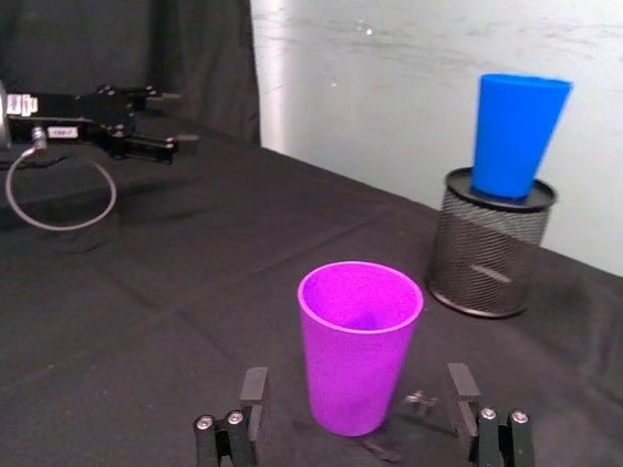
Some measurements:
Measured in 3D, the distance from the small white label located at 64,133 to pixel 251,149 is 14.4 inches.
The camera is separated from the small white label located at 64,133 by 15.0 inches.
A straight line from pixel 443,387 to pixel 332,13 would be 33.1 inches long.
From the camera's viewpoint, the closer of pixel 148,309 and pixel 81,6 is pixel 148,309.
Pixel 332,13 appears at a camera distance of 35.6 inches.
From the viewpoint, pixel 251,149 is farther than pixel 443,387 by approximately 17.6 inches.
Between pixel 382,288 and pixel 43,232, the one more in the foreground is pixel 382,288.
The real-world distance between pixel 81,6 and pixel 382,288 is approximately 31.0 inches.
